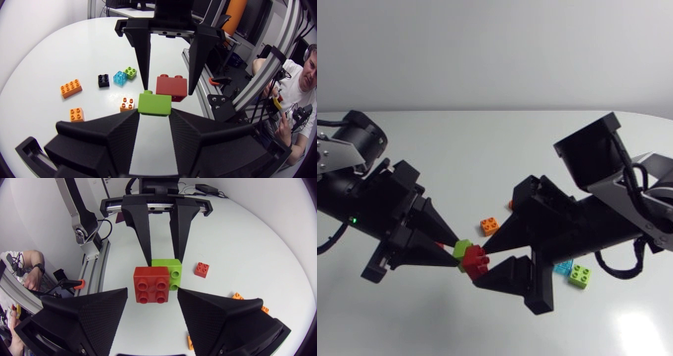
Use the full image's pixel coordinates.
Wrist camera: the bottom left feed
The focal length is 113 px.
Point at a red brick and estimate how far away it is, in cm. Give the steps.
Position in the image: (150, 285)
Endpoints: (134, 285), (169, 285)
Size in pixels = 169 - 134 = 35 px
True size ≈ 3.0 cm
Depth = focal length · true size / size in pixels = 113 · 3.0 / 35 = 9.7 cm
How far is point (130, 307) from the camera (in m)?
0.25
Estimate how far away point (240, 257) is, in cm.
28.9
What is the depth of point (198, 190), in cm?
85.3
